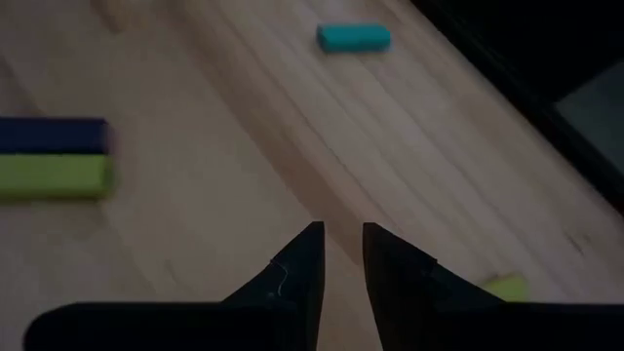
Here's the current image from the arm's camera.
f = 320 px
Input: Give the distance from the end effector fingertips to the yellow-green block located at (37, 175).
Output: approximately 19 cm
